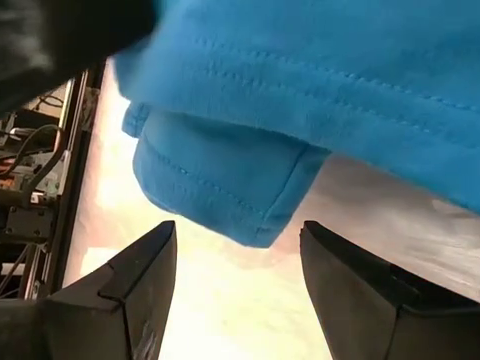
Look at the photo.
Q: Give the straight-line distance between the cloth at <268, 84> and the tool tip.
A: Roughly 0.050 meters
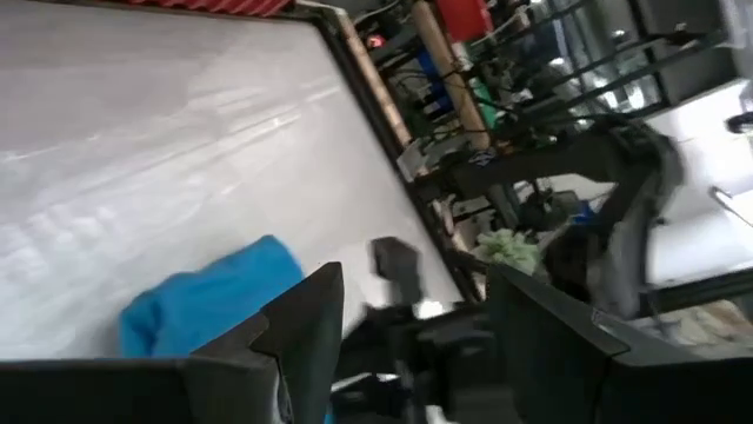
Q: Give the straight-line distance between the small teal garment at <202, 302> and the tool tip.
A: Roughly 0.242 meters
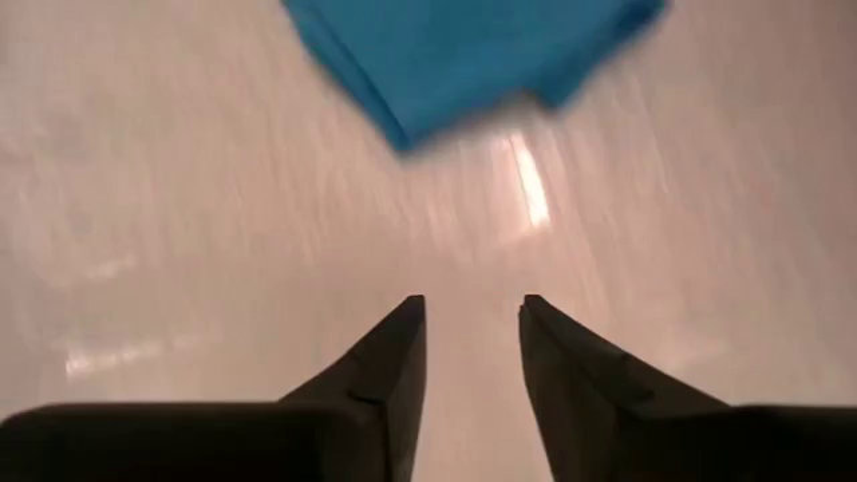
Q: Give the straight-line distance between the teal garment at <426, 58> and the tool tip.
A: Roughly 0.198 meters
